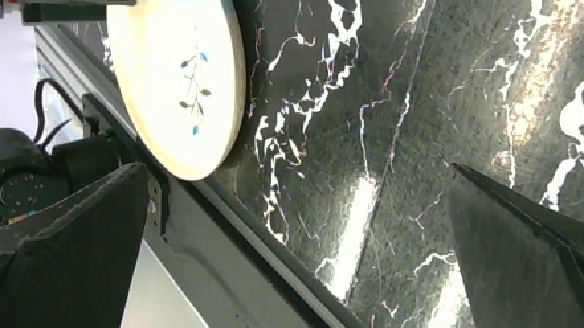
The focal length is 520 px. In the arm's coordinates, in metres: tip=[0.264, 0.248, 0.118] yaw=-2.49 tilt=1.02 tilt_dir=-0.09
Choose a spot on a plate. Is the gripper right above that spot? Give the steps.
Plate: pixel (176, 42)
Going straight down, the gripper lands at: (493, 111)
Gap right in the image ≈ -0.258 m
Gap up in the image ≈ 0.005 m
Image right, in the arm's axes = (cos(yaw), sin(yaw)) = (cos(-2.49), sin(-2.49)) = (-0.795, -0.606)
Image up, in the arm's axes = (-sin(yaw), cos(yaw)) = (0.606, -0.795)
Move = gap right · image right + gap up · image up = -0.258 · (-0.795, -0.606) + 0.005 · (0.606, -0.795) = (0.208, 0.152) m
New position = tip + move = (0.264, 0.248) + (0.208, 0.152) = (0.472, 0.400) m
Length of the move = √(0.208² + 0.152²) = 0.258 m
Lined up (within 0.02 m)? 0.258 ≥ 0.02, so no
